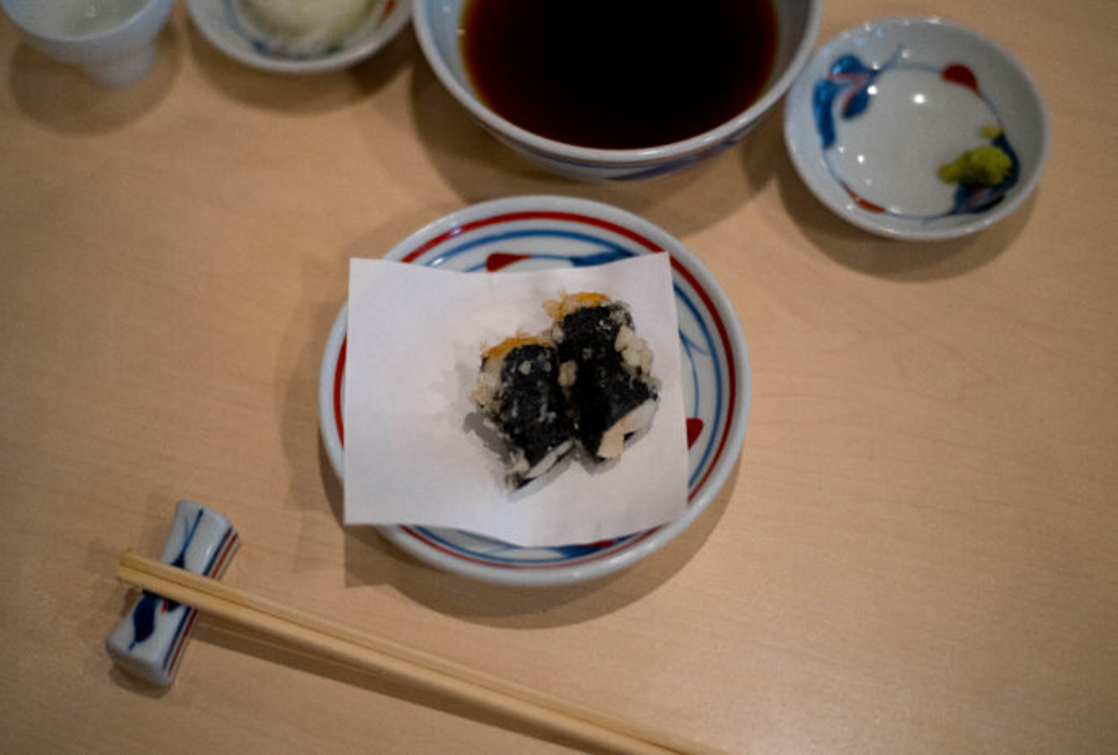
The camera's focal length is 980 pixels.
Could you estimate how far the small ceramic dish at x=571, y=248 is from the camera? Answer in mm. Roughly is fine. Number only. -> 318
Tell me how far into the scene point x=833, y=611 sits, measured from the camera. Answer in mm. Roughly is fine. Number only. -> 287
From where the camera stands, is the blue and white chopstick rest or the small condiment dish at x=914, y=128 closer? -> blue and white chopstick rest
